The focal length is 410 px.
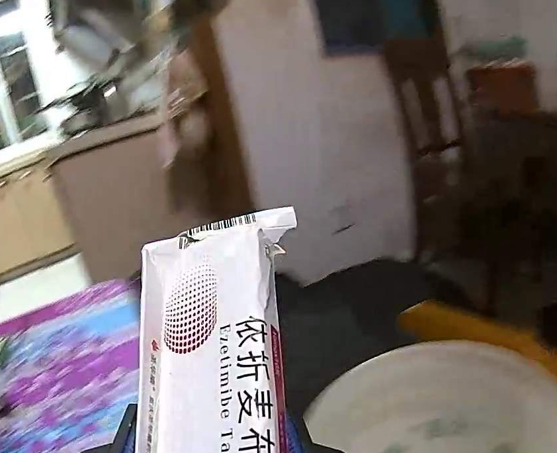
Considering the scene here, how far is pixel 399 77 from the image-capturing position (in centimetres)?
149.2

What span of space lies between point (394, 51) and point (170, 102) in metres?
0.872

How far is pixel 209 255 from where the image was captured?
0.443 feet

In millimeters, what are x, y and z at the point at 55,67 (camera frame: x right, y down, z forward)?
(-1744, -1422, 2851)

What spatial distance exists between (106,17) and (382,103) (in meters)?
1.383

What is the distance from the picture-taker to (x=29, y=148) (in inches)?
110.82

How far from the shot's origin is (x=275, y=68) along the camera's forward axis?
4.157ft

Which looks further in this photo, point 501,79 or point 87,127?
point 87,127

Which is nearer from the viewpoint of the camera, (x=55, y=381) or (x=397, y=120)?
(x=55, y=381)

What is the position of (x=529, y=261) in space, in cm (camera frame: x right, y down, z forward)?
(110.1, 9.1, 153.3)

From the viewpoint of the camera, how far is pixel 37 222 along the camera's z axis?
260.4 cm

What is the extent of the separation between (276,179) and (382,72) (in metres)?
0.628

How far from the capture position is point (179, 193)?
149.0 cm

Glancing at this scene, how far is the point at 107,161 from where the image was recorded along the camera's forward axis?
133.6 cm

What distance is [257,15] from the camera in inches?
47.16

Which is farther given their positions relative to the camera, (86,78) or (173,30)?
(86,78)

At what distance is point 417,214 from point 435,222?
103 millimetres
